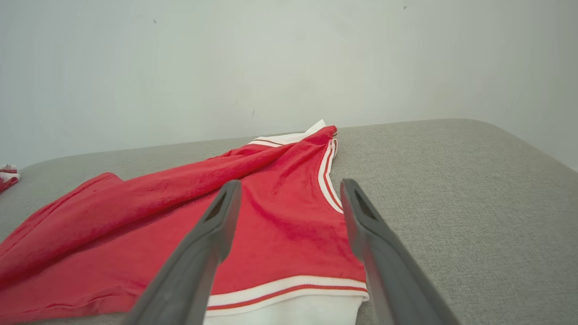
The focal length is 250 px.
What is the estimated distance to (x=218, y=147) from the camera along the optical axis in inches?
18.60

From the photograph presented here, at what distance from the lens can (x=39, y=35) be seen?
0.644 m

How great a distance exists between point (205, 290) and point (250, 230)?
0.185 meters

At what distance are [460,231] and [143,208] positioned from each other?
0.324 meters

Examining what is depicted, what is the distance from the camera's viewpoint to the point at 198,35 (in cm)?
61.5

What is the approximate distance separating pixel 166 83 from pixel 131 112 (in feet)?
0.468

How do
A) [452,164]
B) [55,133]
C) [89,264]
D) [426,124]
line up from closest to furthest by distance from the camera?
[89,264] < [452,164] < [426,124] < [55,133]

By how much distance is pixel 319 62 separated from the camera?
614mm

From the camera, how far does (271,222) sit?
9.99 inches

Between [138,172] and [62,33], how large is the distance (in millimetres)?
523

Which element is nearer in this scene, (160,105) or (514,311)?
(514,311)

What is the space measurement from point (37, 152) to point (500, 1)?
133.1 centimetres

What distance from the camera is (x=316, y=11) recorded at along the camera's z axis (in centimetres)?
57.1

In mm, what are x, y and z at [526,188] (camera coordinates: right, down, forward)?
(267, 28, 255)

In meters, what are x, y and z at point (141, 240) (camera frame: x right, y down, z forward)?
(-0.151, 0.080, 0.253)

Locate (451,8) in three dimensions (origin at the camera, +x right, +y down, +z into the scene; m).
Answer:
(0.357, -0.339, 0.538)

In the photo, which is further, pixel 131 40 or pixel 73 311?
pixel 131 40

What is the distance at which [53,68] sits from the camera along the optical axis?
678 millimetres

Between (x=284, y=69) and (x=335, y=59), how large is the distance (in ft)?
0.412

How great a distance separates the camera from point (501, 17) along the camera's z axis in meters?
0.530

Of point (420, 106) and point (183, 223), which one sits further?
point (420, 106)

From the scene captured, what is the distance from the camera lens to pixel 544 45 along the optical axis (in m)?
0.538

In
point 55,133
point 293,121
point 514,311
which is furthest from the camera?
point 55,133
